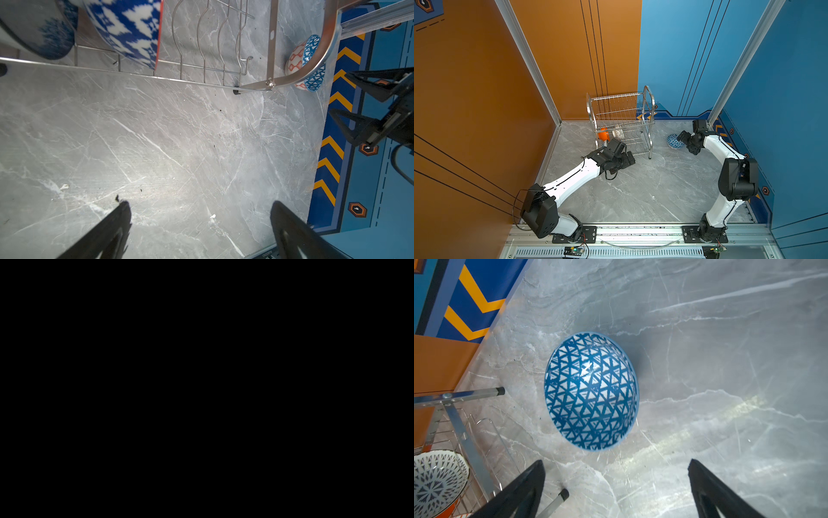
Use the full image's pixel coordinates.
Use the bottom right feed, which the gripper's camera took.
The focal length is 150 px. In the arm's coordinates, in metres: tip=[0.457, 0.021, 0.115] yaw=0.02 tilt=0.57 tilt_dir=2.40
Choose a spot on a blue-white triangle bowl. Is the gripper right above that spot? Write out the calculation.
Blue-white triangle bowl: at (591, 391)
Spot straight below the gripper: (648, 420)
Gap right in the picture ≈ -0.077 m
Gap up in the picture ≈ 0.033 m
Picture right, in the arm's axes = (cos(yaw), sin(yaw)) = (cos(0.02), sin(0.02)) = (1.000, 0.020)
Picture up, in the arm's axes = (-sin(yaw), cos(yaw)) = (-0.020, 1.000)
Move = gap right * picture right + gap up * picture up = -0.077 * (1.000, 0.020) + 0.033 * (-0.020, 1.000) = (-0.078, 0.031) m
Goal = tip + move = (0.457, 0.021) + (-0.078, 0.031) = (0.379, 0.052) m
Distance to move = sqrt((-0.078)^2 + 0.031^2) = 0.084 m
Lined up (within 0.02 m)? 0.084 >= 0.02, so no
